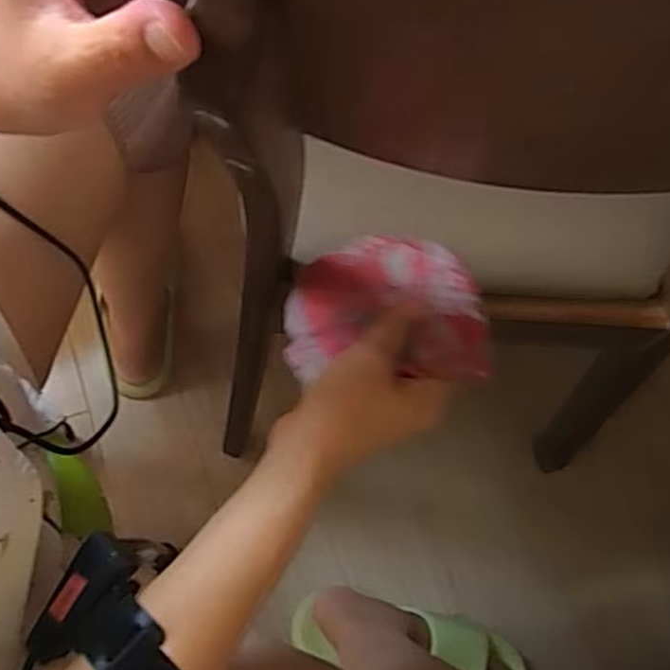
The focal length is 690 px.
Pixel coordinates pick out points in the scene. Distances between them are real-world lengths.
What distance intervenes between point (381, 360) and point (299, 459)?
73 mm

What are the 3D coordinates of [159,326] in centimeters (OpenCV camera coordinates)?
(-23.0, -1.2, 87.7)

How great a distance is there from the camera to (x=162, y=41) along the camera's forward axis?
0.643 feet

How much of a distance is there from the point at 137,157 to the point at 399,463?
49.3 cm

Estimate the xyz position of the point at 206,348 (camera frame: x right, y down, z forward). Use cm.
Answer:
(-18.6, 1.9, 97.7)

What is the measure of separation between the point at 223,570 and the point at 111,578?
6.8 cm

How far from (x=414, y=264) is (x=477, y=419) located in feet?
1.477

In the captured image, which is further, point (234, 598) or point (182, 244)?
point (182, 244)

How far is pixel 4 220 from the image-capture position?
49.8cm

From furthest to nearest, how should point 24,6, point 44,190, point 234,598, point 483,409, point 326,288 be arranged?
point 483,409, point 44,190, point 326,288, point 234,598, point 24,6

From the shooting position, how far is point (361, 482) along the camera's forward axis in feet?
2.823

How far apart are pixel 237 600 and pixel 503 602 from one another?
0.605m

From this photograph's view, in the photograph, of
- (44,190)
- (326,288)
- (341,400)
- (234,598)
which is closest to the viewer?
(234,598)

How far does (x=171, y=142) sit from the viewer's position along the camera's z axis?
0.593 meters

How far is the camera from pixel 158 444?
0.869 metres

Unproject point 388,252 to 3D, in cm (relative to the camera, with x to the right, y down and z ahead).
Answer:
(3.5, -5.6, 47.5)

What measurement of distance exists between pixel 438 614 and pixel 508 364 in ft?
1.015

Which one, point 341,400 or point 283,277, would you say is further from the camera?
point 283,277

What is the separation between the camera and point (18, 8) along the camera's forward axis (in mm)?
226

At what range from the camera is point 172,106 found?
55.9 cm

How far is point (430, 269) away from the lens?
0.449 meters

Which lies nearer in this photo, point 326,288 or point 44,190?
point 326,288

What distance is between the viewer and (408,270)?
0.455 meters
